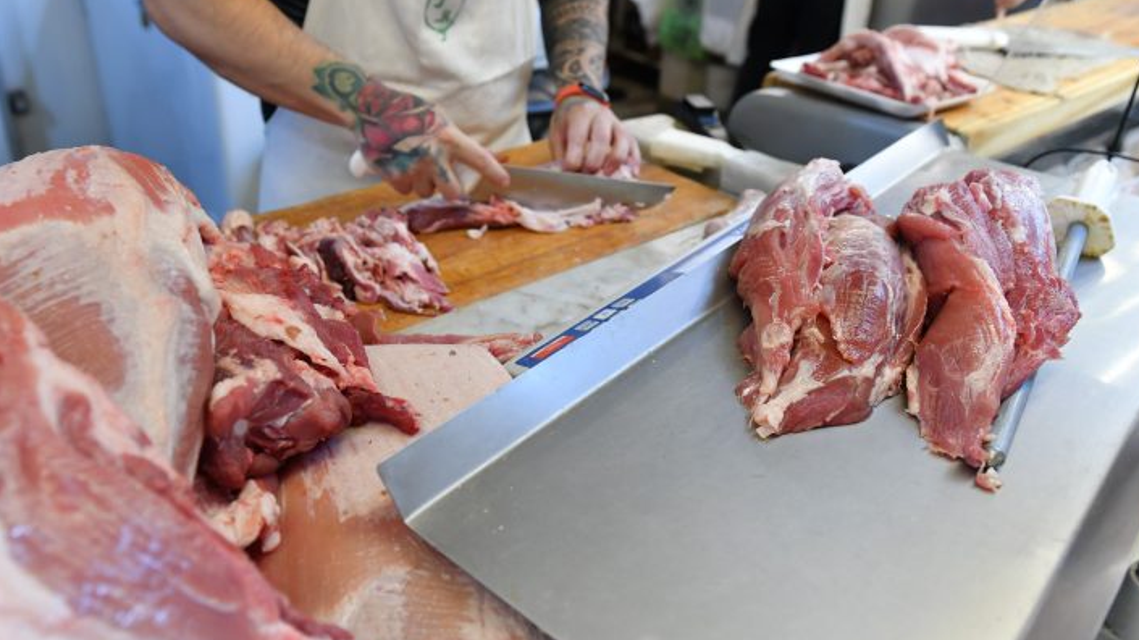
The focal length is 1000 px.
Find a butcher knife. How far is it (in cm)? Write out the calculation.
Pixel: (572, 189)
Edge pixels: (477, 186), (674, 189)
Apparent size = sqrt((674 - 477)**2 + (189 - 186)**2) = 197 px
Physical size ~ 26.6 cm
Distance = focal length * physical size / apparent size = 1000 * 26.6 / 197 = 135.0 cm
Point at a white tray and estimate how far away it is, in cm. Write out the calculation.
Pixel: (866, 96)
Edge pixels: (769, 65), (989, 91)
Apparent size = sqrt((989 - 769)**2 + (91 - 65)**2) = 222 px
Physical size ~ 35.0 cm
Distance = focal length * physical size / apparent size = 1000 * 35.0 / 222 = 157.7 cm
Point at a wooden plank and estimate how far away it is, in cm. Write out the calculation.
Pixel: (519, 243)
Edge pixels: (264, 217), (732, 204)
Apparent size = sqrt((732 - 264)**2 + (217 - 204)**2) = 468 px
Physical size ~ 60.0 cm
Distance = focal length * physical size / apparent size = 1000 * 60.0 / 468 = 128.2 cm
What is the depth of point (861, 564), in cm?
74.2
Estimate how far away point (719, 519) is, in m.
0.77
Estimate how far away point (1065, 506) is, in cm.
79.6
